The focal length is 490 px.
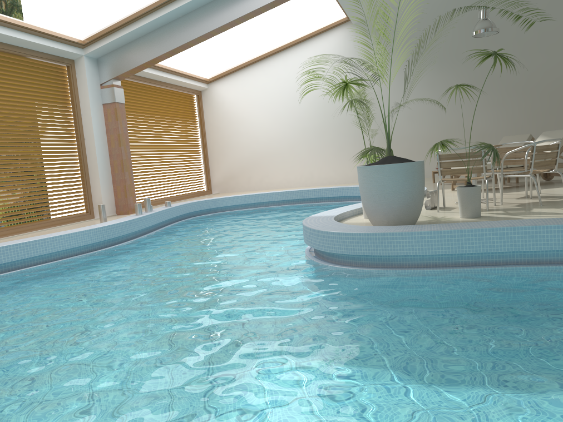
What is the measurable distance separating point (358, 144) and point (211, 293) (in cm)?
985

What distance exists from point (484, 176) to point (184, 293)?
3.63 meters

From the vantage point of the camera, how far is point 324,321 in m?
3.10

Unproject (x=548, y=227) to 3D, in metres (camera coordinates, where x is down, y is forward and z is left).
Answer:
(0.13, 3.86, -2.09)

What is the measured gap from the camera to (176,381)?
2.42 meters

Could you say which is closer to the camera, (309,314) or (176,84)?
(309,314)

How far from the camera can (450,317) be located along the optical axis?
2.95m

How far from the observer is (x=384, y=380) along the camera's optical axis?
7.29ft

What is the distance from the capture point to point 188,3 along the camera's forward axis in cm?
850

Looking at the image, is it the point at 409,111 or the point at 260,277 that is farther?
the point at 409,111

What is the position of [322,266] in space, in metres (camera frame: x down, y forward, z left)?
(0.53, 4.66, -0.39)

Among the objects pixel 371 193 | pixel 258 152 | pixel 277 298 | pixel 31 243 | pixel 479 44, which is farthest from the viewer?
pixel 258 152

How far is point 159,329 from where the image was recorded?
10.6ft

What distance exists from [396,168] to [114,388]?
10.4 ft

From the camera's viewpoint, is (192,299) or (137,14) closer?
(192,299)

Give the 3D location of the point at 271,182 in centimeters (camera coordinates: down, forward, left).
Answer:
(-82, 1404, 28)

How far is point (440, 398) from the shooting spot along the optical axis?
2.01m

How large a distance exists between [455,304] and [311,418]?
1.60 metres

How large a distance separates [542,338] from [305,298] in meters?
1.62

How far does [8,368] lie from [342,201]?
888 cm

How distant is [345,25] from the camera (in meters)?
12.9

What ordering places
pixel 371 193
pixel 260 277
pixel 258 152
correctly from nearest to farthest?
pixel 260 277 → pixel 371 193 → pixel 258 152

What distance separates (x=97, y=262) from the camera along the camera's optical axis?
603 cm
